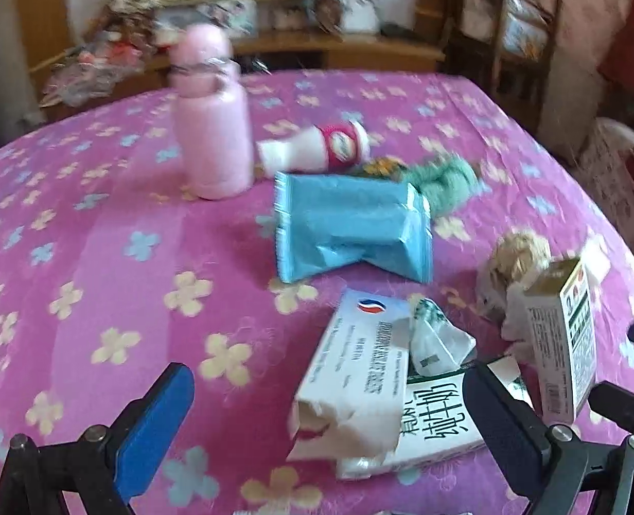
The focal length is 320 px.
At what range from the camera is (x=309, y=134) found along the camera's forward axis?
30.7cm

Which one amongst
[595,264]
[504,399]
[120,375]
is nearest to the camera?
[504,399]

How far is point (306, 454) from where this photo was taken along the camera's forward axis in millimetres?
118

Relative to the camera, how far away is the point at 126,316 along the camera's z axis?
0.22 metres

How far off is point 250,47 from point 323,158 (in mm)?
1130

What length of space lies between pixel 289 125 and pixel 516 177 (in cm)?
32.5

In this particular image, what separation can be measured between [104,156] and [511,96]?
1561mm

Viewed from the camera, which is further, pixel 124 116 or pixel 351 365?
pixel 124 116

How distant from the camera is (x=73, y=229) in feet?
0.93

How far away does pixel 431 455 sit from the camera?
12.7 centimetres

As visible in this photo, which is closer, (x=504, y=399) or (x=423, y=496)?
(x=504, y=399)

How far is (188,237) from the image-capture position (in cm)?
27.1

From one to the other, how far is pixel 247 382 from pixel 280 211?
0.430 feet

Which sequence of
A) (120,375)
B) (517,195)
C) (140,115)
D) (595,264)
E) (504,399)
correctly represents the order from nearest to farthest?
1. (504,399)
2. (120,375)
3. (595,264)
4. (517,195)
5. (140,115)

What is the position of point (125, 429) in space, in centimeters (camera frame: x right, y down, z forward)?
(-5.2, 4.5, 6.4)

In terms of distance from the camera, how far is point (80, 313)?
0.21m

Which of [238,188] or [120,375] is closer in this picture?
[120,375]

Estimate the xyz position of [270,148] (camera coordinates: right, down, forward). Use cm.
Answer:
(-4.7, -11.0, 30.3)

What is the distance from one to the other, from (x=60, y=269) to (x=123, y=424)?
0.28 m

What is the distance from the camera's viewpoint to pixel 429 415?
0.14 meters

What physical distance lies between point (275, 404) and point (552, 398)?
0.608ft

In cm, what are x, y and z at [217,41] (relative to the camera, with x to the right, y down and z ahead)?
(-8.2, -17.8, 20.6)

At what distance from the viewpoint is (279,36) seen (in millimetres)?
1168
